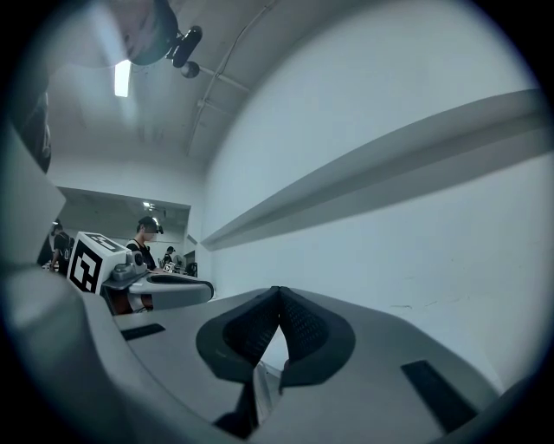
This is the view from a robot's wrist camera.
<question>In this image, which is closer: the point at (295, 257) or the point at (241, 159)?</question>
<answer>the point at (295, 257)</answer>
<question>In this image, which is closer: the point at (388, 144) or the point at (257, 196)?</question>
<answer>the point at (388, 144)</answer>
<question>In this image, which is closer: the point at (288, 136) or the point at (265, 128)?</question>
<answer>the point at (288, 136)</answer>
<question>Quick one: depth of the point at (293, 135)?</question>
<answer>about 506 mm</answer>
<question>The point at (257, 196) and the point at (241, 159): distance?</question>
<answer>about 440 mm</answer>
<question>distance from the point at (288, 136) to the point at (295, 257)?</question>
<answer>about 570 mm</answer>
